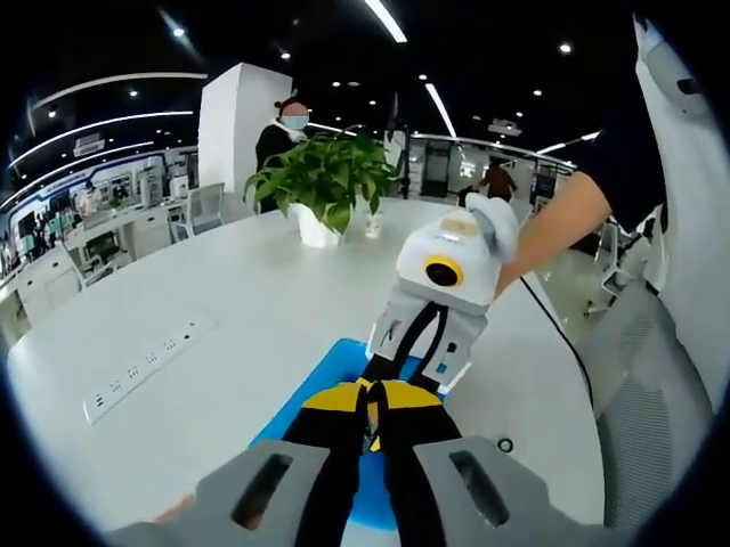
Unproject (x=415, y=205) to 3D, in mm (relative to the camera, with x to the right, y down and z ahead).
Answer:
(291, -443, 1469)

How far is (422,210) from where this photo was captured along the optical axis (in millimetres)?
1344

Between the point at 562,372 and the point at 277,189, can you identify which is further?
the point at 277,189

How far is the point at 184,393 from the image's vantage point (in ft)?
0.657

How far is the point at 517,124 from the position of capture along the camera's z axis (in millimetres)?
3907

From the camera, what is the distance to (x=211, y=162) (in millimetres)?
2493

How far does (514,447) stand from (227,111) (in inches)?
139.75

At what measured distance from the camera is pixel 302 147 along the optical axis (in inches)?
22.95

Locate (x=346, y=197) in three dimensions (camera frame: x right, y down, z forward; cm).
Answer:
(-5.7, -18.7, 55.9)

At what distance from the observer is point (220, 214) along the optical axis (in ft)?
7.036

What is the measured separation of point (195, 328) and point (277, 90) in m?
3.641

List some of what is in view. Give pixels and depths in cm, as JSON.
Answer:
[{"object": "potted plant", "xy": [325, 188], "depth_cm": 53.8}]

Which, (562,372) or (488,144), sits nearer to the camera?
(562,372)

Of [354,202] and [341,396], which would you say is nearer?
[341,396]

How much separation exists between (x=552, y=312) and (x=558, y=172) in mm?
6189

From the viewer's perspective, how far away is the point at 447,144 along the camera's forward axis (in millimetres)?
5000

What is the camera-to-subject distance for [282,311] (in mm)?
381

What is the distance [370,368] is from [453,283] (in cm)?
8.6
